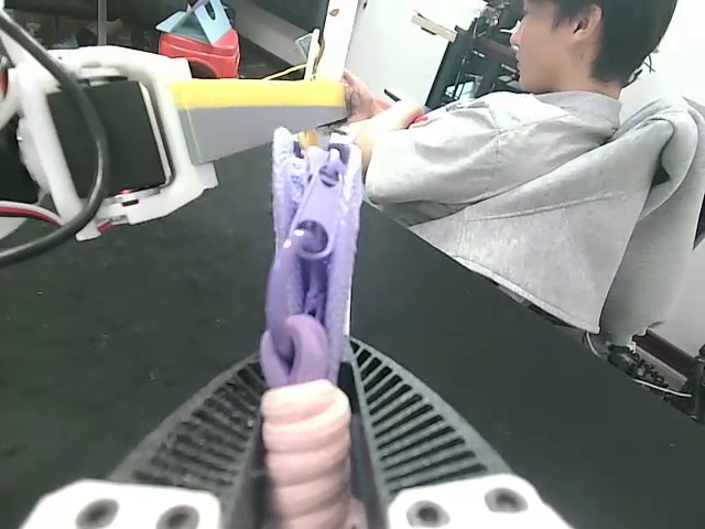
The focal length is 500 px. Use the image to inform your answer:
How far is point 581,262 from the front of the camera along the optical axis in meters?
0.655

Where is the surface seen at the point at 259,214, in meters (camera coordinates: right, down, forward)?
(-0.098, -0.050, 0.565)

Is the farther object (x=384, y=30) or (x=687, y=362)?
(x=384, y=30)

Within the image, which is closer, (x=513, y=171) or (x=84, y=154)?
(x=84, y=154)

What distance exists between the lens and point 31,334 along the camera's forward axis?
0.384 meters

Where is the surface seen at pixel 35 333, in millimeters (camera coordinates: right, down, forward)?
(-239, 57, 386)

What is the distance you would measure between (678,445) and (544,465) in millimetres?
154

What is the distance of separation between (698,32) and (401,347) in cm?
171.8

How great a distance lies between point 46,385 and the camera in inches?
14.09

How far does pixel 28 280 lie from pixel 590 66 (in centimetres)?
70.9

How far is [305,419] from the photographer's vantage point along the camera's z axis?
101 millimetres

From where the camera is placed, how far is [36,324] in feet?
1.285

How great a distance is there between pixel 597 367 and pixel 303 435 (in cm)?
50.0

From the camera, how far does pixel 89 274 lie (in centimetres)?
44.2

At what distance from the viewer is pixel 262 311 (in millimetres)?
459

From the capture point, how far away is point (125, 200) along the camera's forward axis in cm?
14.8
